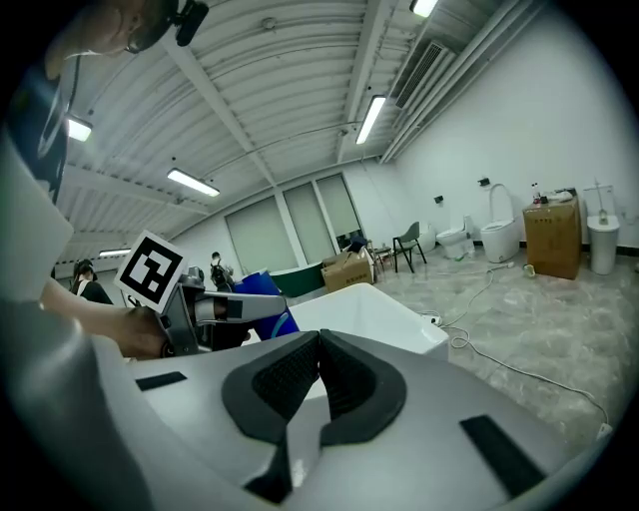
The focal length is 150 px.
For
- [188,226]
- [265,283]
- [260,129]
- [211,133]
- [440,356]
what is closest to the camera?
[265,283]

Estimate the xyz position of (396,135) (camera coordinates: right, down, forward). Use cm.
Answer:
(169.4, -264.5, 260.7)

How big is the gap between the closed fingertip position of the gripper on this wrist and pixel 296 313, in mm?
900

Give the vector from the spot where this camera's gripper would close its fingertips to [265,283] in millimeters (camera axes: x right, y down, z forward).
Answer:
(-68, -13, 91)

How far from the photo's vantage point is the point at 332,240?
145.60 inches

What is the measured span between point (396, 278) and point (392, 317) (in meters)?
1.82

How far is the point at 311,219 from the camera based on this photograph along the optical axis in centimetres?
369.9

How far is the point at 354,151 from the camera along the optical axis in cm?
325.8

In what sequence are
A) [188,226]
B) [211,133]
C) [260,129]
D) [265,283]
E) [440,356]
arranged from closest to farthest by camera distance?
[265,283] → [440,356] → [211,133] → [260,129] → [188,226]

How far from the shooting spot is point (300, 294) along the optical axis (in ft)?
10.24

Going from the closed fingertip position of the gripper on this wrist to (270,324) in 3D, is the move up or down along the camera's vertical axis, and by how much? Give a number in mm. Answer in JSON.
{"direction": "down", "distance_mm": 39}

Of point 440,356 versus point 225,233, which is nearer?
point 440,356

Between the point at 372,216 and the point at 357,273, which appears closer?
the point at 357,273

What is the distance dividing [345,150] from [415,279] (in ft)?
10.42

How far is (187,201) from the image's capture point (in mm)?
2535

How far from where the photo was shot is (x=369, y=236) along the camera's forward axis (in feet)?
12.10

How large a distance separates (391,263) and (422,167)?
7.357ft

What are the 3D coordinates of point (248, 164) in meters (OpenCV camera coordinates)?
(-1.397, -1.759, 2.510)

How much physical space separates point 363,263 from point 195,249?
14.250 ft

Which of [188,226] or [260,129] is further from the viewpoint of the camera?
[188,226]

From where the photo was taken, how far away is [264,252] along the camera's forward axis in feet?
12.15

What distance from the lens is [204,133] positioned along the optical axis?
1.40 metres

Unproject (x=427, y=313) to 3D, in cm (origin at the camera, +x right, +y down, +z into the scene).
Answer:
(96.7, 53.2, 113.8)

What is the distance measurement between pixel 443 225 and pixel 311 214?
3.07m

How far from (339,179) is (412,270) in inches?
113.85

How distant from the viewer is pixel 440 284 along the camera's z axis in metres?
1.48

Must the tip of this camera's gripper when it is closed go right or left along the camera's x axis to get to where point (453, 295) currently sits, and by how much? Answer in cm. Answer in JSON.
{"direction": "right", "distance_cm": 133.1}
